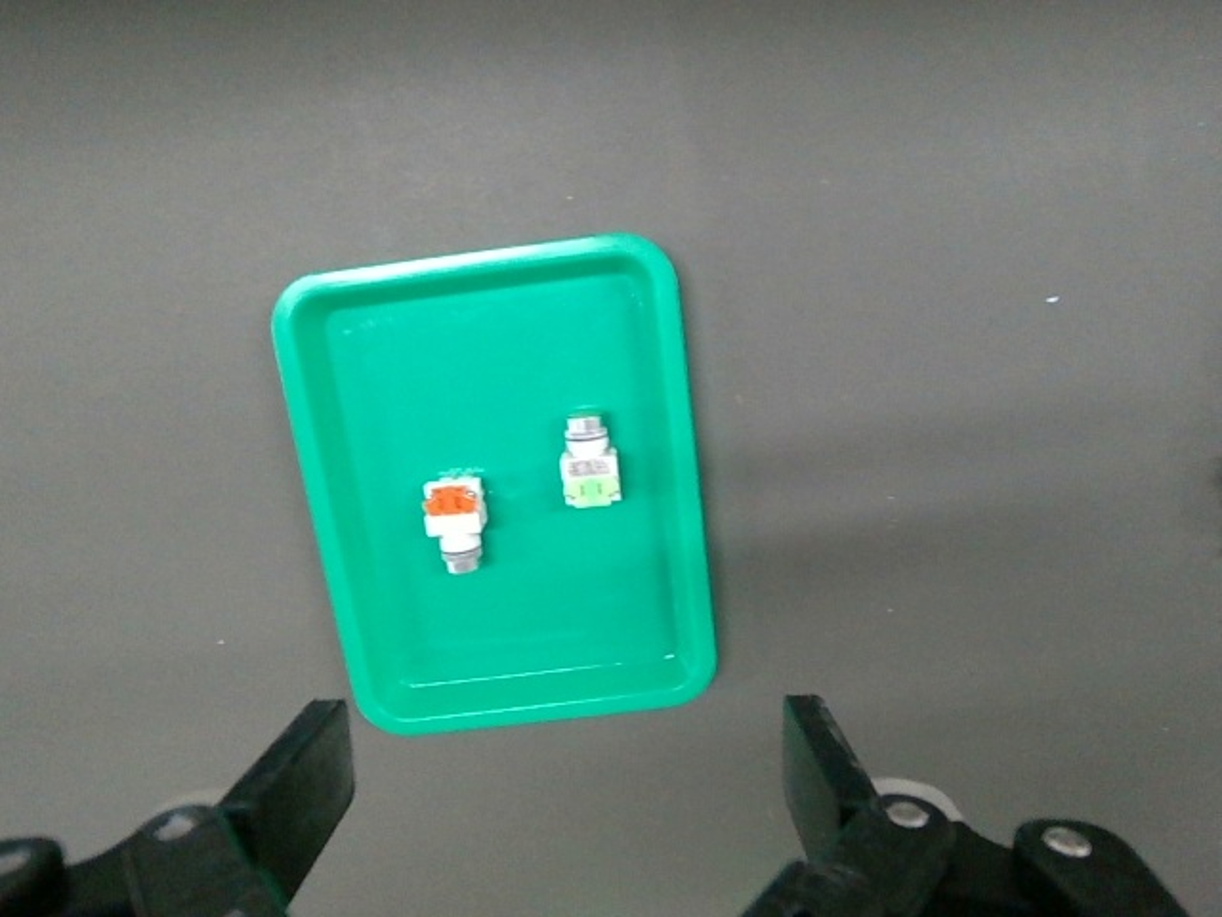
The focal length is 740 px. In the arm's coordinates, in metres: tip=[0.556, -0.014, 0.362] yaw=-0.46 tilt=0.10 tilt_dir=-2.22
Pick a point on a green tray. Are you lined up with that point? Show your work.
Green tray: at (430, 367)
Where the gripper would land: (610, 466)
Gap right in the image ≈ -0.123 m
Gap up in the image ≈ 0.066 m
Image right, in the arm's axes = (cos(yaw), sin(yaw)) = (cos(-0.46), sin(-0.46)) = (0.896, -0.444)
Image up, in the arm's axes = (-sin(yaw), cos(yaw)) = (0.444, 0.896)
Move = gap right · image right + gap up · image up = -0.123 · (0.896, -0.444) + 0.066 · (0.444, 0.896) = (-0.081, 0.114) m
Goal = tip + move = (0.556, -0.014) + (-0.081, 0.114) = (0.475, 0.100) m
Length of the move = √((-0.081)² + 0.114²) = 0.140 m
Lined up (within 0.02 m)? 0.140 ≥ 0.02, so no
